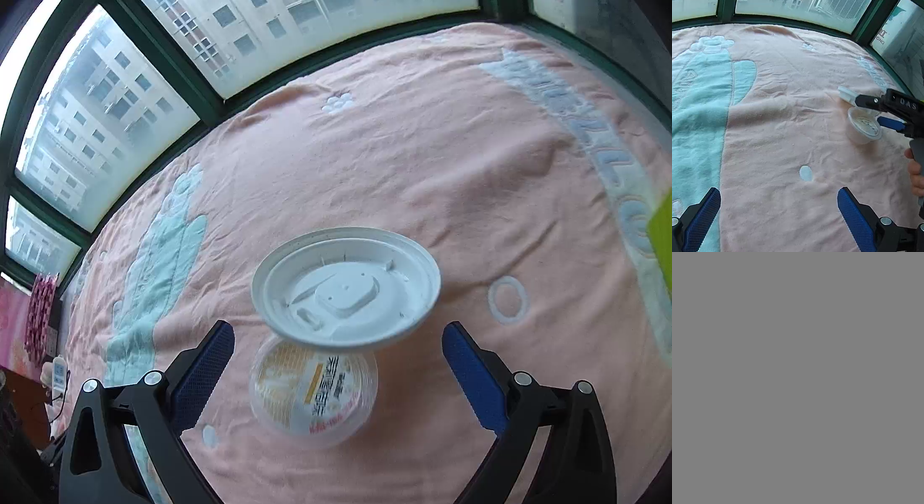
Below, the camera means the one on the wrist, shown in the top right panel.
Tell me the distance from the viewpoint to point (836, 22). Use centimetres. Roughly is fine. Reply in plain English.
From where the picture was taken, point (836, 22) is about 59 cm away.
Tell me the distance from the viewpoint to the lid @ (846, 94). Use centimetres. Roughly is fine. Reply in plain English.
From where the picture was taken, the lid @ (846, 94) is about 25 cm away.
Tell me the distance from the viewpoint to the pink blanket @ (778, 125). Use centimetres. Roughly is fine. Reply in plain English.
From where the picture was taken, the pink blanket @ (778, 125) is about 22 cm away.
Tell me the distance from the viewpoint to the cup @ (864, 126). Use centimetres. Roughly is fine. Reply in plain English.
From where the picture was taken, the cup @ (864, 126) is about 24 cm away.
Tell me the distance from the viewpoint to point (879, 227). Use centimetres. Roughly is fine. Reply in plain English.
From where the picture was taken, point (879, 227) is about 6 cm away.
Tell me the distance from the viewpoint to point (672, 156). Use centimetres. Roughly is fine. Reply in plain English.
From where the picture was taken, point (672, 156) is about 14 cm away.
